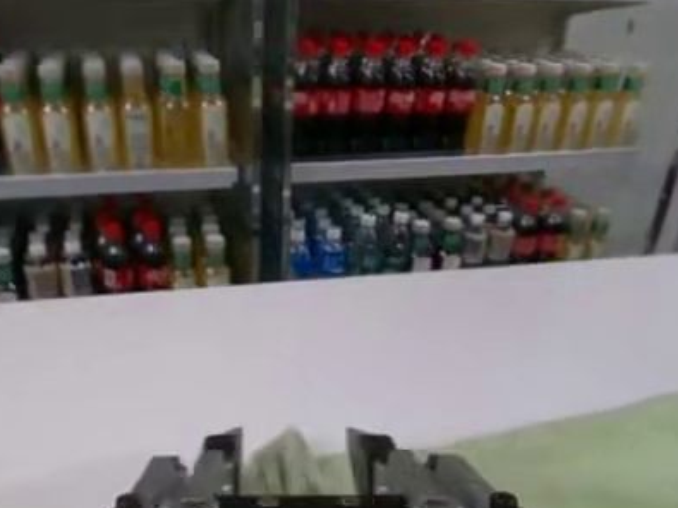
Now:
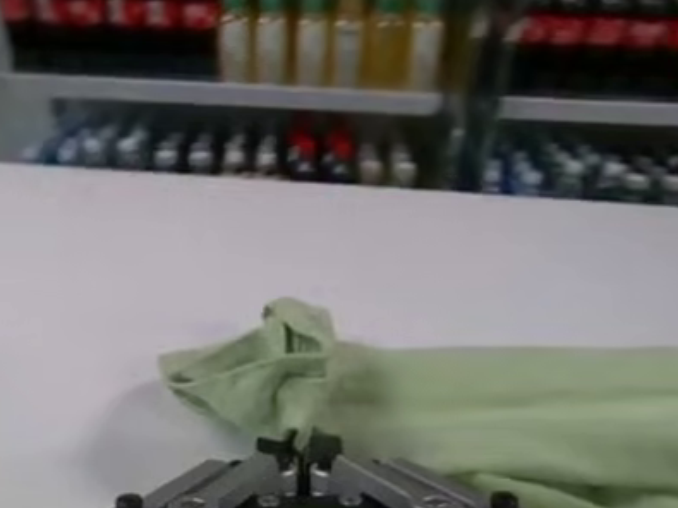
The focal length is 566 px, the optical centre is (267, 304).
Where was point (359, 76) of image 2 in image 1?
[154, 157]
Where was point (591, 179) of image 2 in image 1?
[384, 228]
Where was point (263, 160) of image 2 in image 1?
[70, 249]
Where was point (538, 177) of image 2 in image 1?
[339, 232]
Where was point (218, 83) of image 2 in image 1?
[8, 176]
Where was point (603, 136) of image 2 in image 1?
[390, 187]
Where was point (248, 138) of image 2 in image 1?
[51, 226]
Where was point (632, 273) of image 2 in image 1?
[383, 350]
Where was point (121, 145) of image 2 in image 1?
out of view
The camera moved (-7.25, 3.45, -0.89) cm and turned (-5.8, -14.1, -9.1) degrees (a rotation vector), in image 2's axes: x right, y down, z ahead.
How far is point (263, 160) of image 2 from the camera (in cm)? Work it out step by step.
Same point in image 1: (70, 249)
Lens distortion: small
With the camera's turn undone = (70, 249) rotated by (5.8, 14.1, 9.1) degrees = (229, 176)
Disparity in x = 229 - 263 = -34 px
Pixels from centre = 229 - 267 = -38 px
Depth = (focal length * move right - pixels from centre * move ahead) / disparity = (566 * (-7.25) - (-38) * (-0.89)) / (-34) = (-4103.5 - 33.82) / (-34) = -4137.32 / (-34) = 121.7 cm
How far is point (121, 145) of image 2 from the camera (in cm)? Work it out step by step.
Same point in image 1: out of view, so can't triangulate
Depth by eye ~ 120.4 cm
